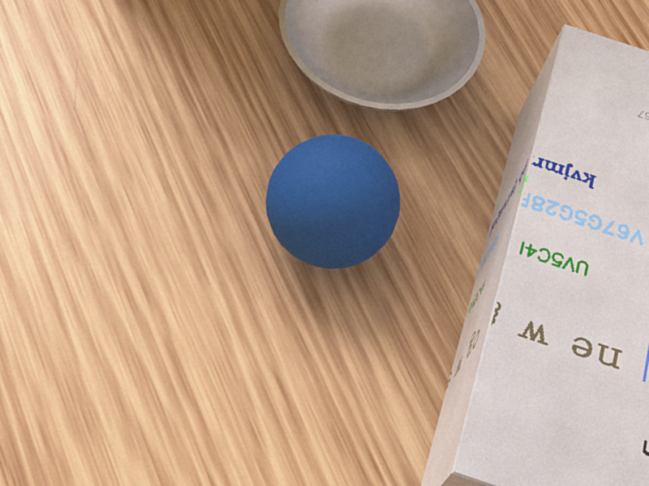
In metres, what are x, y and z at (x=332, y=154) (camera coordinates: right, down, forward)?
(0.003, -0.036, 0.430)

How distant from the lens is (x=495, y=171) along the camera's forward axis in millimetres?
503

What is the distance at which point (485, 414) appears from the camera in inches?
14.69

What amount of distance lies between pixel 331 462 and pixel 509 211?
125 millimetres

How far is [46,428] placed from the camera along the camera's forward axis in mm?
420

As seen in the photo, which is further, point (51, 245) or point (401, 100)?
point (401, 100)

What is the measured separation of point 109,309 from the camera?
1.465 ft

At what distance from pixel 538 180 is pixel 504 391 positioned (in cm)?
9.1

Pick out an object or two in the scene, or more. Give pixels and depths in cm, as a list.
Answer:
- ball (333, 202): 42.3 cm

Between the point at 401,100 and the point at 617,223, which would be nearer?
the point at 617,223

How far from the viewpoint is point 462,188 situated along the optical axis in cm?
49.7

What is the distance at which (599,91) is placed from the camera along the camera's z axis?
1.464 feet

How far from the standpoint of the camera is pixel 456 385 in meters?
0.422

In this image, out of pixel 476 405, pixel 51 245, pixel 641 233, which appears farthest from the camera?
pixel 51 245

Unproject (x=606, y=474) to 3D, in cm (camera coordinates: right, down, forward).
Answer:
(9.7, 8.0, 36.9)

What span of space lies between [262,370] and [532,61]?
8.50 inches

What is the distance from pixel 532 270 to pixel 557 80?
0.301 feet

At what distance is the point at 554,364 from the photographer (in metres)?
0.385
